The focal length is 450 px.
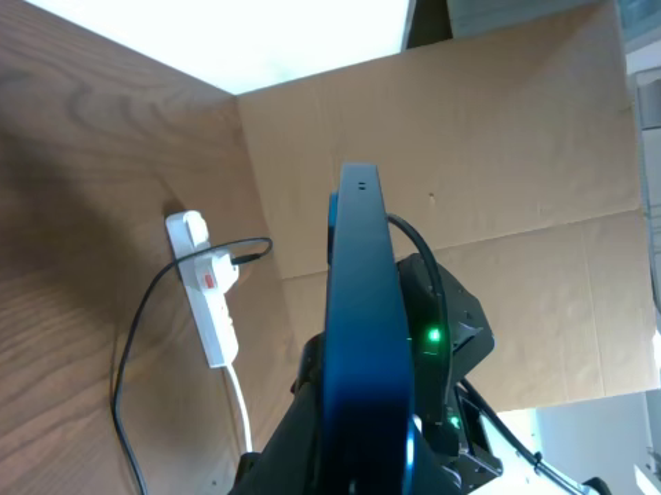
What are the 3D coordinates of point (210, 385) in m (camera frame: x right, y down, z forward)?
(-0.153, 0.176, 0.577)

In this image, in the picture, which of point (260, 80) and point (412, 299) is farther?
point (260, 80)

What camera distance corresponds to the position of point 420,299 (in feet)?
0.77

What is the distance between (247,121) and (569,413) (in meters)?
3.37

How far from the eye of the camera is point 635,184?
0.86 m

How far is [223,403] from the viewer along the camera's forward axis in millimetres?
606

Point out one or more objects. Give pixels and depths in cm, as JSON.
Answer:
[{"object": "brown cardboard wall", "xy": [486, 164], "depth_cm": 89.4}, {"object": "phone", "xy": [362, 316], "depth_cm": 7.9}]

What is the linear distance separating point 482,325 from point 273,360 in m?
0.64

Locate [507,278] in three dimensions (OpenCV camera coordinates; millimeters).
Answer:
(376, 66, 931)

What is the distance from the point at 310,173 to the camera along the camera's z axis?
0.95 meters

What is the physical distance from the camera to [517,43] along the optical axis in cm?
84.5

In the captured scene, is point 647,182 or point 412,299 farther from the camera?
point 647,182

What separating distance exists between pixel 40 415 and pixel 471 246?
2.613ft

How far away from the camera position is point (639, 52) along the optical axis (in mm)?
2346

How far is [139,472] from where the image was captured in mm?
409

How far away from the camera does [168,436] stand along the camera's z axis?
46.8 centimetres

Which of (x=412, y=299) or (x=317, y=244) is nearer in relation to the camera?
(x=412, y=299)

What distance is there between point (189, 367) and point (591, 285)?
0.81 meters
